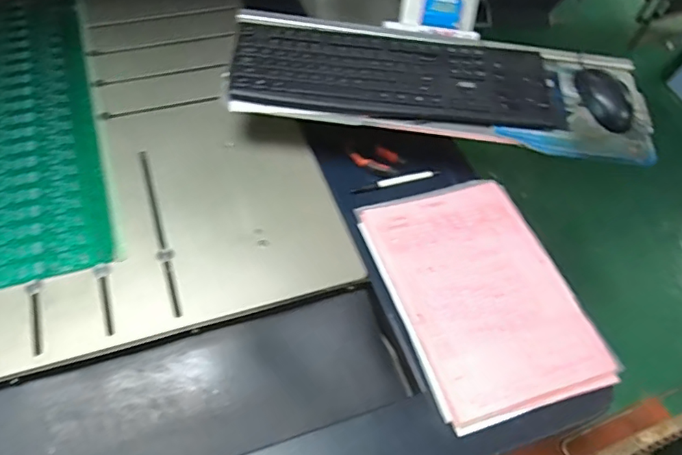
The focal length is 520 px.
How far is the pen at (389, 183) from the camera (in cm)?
77.6
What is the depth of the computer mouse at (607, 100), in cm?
74.7
